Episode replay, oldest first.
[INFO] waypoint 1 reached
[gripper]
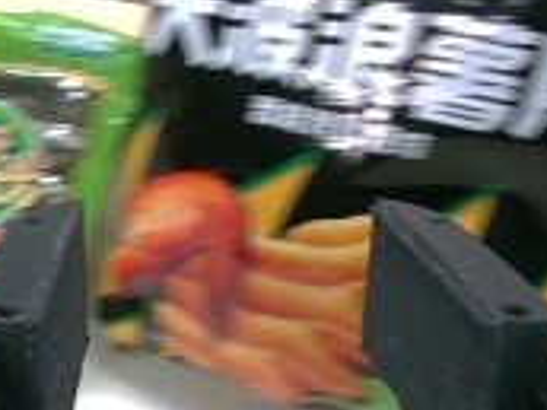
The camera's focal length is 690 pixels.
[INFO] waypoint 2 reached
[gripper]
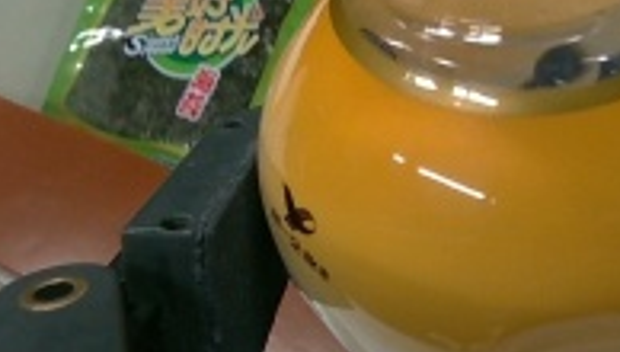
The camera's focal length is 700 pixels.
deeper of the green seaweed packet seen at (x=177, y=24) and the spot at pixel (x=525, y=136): The green seaweed packet seen at (x=177, y=24)
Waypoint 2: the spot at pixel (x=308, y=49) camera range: 7.6 centimeters
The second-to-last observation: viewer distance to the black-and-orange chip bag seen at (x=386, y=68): 15.8 centimeters
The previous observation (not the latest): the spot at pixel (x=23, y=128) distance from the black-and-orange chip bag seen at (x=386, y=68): 13.0 centimeters
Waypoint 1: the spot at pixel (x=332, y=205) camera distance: 16.7 centimeters
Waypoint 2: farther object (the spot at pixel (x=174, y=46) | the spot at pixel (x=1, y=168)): The spot at pixel (x=174, y=46)
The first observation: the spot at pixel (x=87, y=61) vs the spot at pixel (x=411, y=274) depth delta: 13.8 centimeters
